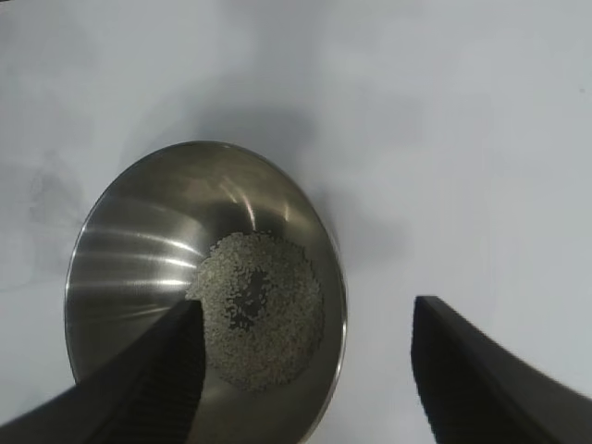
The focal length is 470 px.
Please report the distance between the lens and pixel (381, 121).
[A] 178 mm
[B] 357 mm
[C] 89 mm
B
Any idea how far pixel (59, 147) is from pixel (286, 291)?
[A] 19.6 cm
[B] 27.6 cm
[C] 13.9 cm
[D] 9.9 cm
B
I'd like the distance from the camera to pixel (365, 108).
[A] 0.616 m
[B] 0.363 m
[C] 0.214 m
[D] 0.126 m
B
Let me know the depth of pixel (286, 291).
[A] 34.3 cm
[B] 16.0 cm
A
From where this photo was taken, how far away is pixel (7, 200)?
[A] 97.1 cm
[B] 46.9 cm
B
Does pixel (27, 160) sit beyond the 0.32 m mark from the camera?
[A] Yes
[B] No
A
